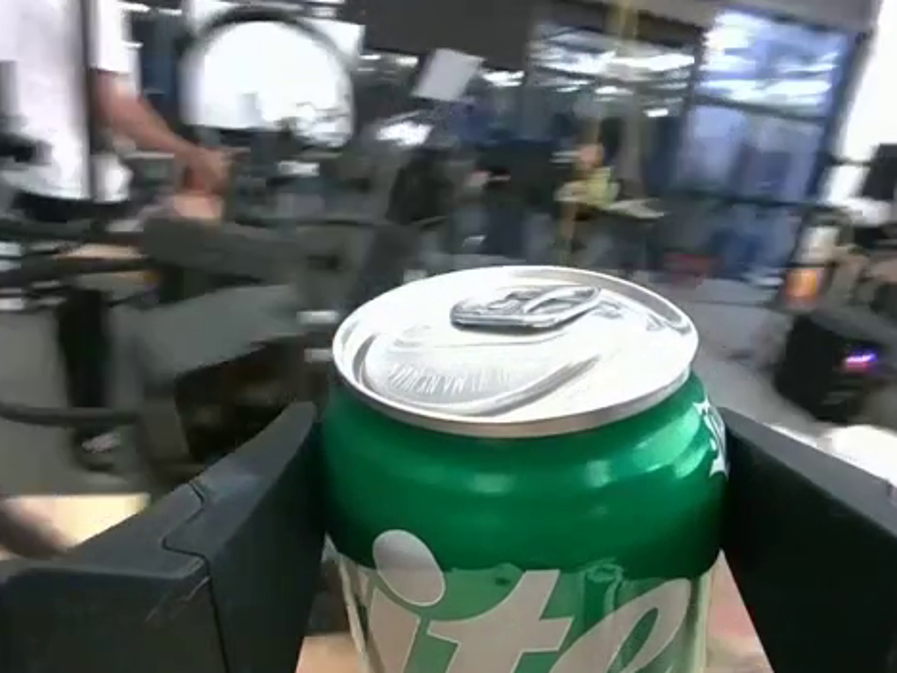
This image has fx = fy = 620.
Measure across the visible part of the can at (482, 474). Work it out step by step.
True size ≈ 5.7 cm
Edges: (322, 474), (725, 474)
Size in the image = 725 − 322 = 403 px
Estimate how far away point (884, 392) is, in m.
3.198
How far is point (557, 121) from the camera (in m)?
4.296
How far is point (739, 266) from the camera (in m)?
4.751
